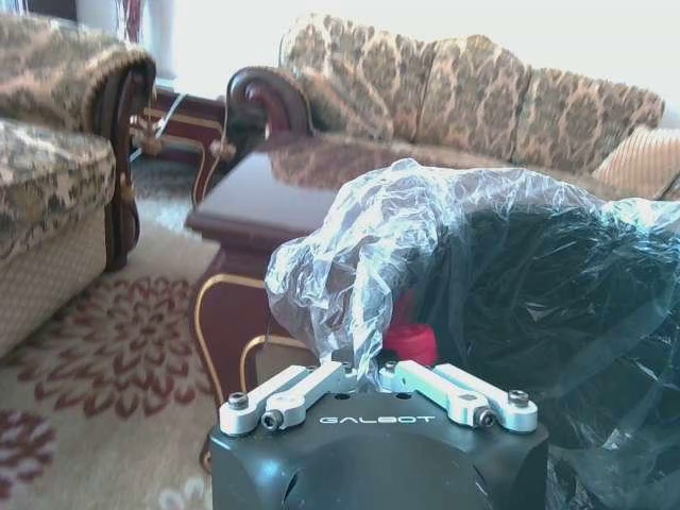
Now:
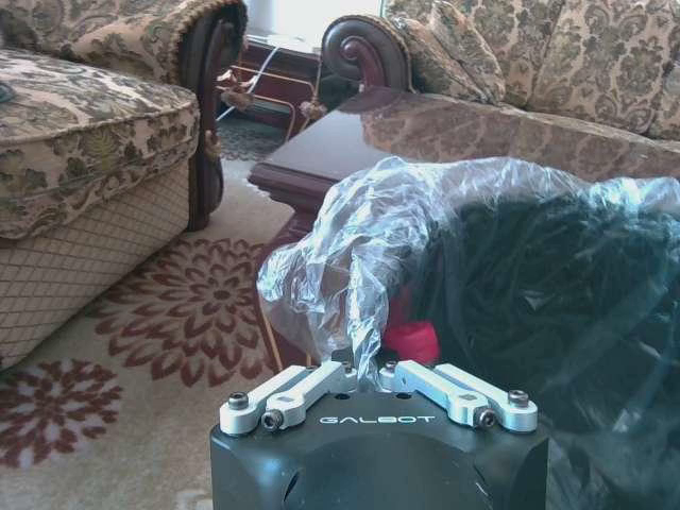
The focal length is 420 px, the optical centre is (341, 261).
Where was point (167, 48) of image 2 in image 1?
[80, 102]
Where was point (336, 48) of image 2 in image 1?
[240, 95]
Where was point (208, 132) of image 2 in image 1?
[123, 176]
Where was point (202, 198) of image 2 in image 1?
[118, 239]
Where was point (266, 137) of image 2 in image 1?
[175, 175]
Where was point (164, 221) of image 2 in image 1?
[82, 265]
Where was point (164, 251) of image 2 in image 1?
[83, 294]
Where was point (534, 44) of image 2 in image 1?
[414, 89]
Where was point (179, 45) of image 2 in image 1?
[92, 99]
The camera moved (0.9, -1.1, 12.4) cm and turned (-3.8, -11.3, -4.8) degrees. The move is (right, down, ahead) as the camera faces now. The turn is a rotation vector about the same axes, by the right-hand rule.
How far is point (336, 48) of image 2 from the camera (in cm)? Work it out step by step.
Match in image 1: (240, 95)
Lens distortion: small
With the camera's turn undone = (240, 95) rotated by (3.8, 11.3, 4.8) degrees = (338, 62)
Disparity in y = 62 − 48 = 14 px
Pixels from centre = 62 − 261 = -199 px
Depth = (focal length × move down − pixels from centre × move ahead) ÷ disparity = (420 × (-1.1) − (-199) × 12.4) ÷ 14 = (-462 − (-2467.6)) ÷ 14 = 2005.6 ÷ 14 = 143.3 cm
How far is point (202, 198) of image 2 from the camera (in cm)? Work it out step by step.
Match in image 1: (118, 239)
Lens distortion: small
With the camera's turn undone = (118, 239) rotated by (3.8, 11.3, 4.8) degrees = (218, 200)
Disparity in x = 218 − 202 = 16 px
Pixels from centre = 218 − 341 = -123 px
Depth = (focal length × move right − pixels from centre × move ahead) ÷ disparity = (420 × 0.9 − (-123) × 12.4) ÷ 16 = (378 − (-1525.2)) ÷ 16 = 1903.2 ÷ 16 = 119.0 cm
